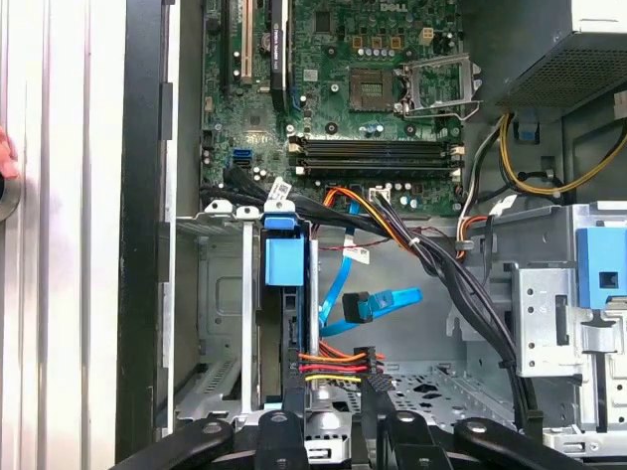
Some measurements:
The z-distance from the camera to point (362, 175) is 359 millimetres.
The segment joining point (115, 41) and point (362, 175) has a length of 278 millimetres.
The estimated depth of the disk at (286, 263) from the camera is 221 millimetres.
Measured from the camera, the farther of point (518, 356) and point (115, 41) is point (115, 41).
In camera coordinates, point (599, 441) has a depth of 214 millimetres.
